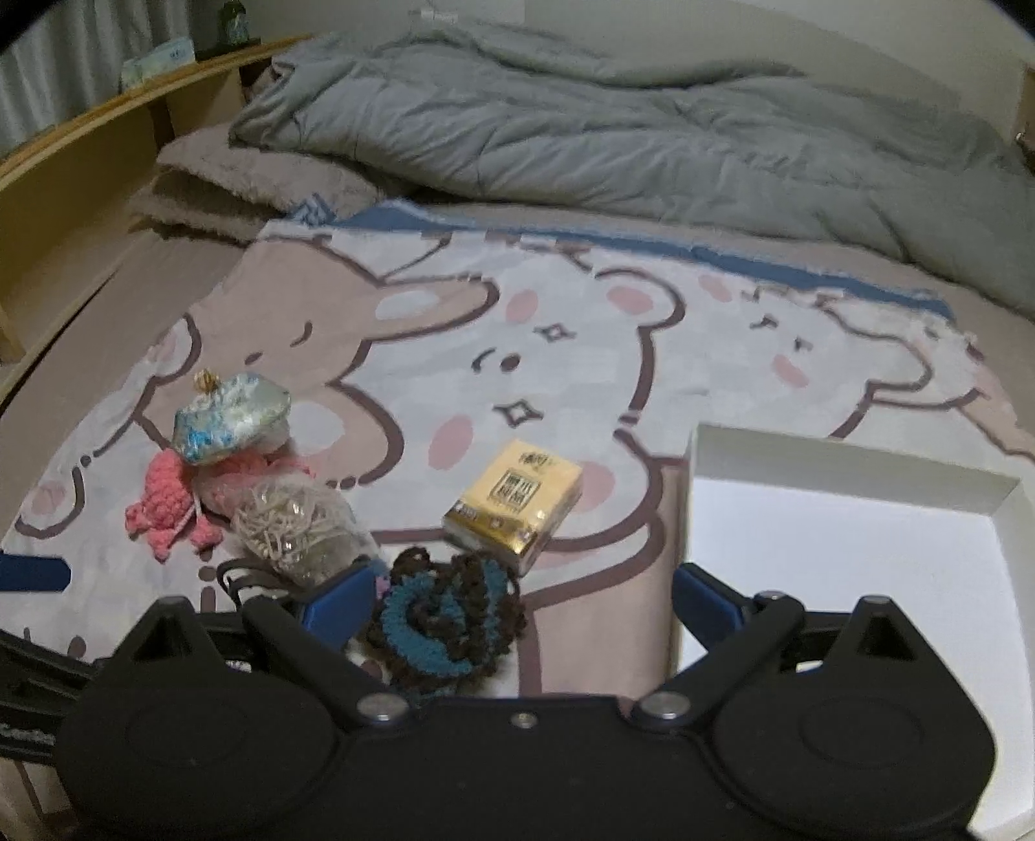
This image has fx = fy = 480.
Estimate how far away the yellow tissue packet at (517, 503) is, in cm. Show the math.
Real size ≈ 5.5 cm
Endpoints: (478, 477), (555, 530)
Apparent size = sqrt((555 - 478)^2 + (530 - 477)^2) = 93 px
Depth = focal length * real size / apparent size = 480 * 5.5 / 93 = 28.4 cm
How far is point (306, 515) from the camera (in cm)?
24.2
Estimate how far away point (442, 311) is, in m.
0.44
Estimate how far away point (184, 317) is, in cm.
41.1
